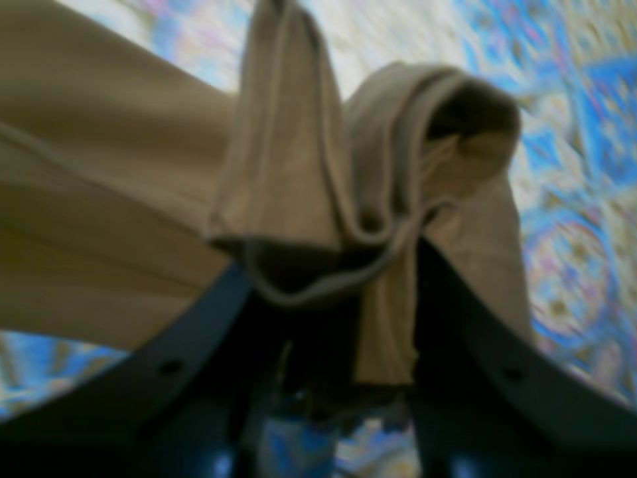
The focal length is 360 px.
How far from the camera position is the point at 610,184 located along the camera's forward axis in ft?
0.875

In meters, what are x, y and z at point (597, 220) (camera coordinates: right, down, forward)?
(0.211, -0.014, 0.263)

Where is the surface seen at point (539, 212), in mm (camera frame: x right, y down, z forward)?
(157, -19, 248)

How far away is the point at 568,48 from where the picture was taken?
25.8cm

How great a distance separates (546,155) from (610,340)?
0.151 m

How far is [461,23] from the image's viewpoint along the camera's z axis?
0.231 metres

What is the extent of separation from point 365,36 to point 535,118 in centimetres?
13.4

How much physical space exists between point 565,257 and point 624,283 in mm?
65

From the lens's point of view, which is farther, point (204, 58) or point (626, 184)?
point (626, 184)

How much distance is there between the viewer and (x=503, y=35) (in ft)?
0.790

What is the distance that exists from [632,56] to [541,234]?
0.176 m

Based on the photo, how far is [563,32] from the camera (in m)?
0.257

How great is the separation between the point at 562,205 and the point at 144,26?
0.938 ft

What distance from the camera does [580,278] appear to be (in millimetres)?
257

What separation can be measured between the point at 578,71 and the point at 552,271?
152mm

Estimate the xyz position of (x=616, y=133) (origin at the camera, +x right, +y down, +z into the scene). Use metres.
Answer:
(0.233, -0.083, 0.270)

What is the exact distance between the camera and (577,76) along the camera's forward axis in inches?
10.22

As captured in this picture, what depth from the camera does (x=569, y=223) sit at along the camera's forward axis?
0.256 m

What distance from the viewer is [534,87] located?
0.814ft
